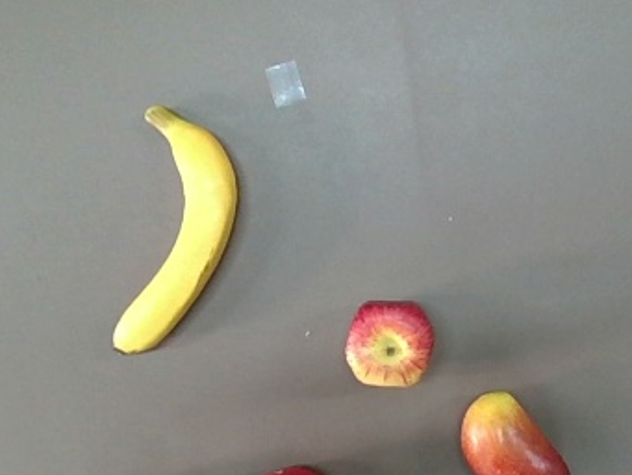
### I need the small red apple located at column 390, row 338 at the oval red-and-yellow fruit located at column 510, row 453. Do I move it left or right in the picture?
right

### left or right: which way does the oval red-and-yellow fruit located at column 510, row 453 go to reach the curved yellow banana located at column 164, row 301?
left

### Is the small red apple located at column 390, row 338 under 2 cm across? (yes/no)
no

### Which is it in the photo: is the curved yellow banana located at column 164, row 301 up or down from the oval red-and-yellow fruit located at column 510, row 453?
up

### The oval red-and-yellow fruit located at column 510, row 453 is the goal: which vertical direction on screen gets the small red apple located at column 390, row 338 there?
down

